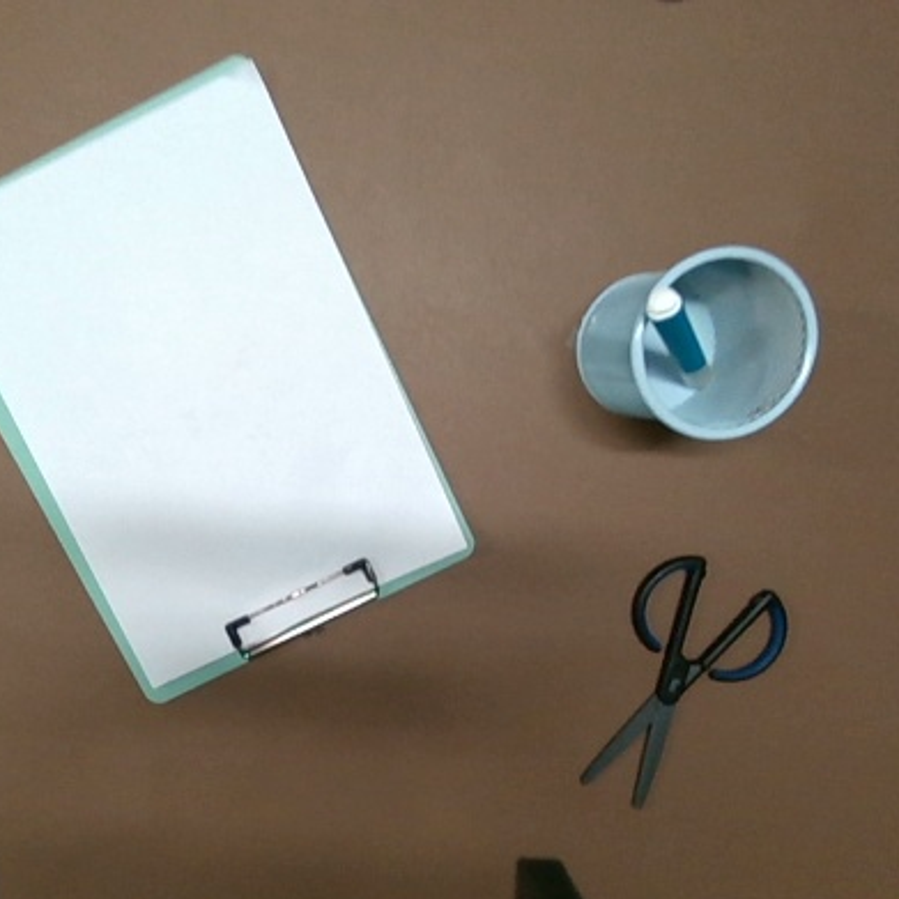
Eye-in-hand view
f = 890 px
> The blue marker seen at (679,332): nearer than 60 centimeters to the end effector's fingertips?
yes
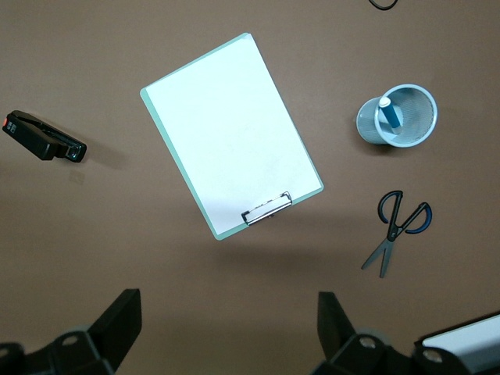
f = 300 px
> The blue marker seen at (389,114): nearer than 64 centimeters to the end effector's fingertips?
yes
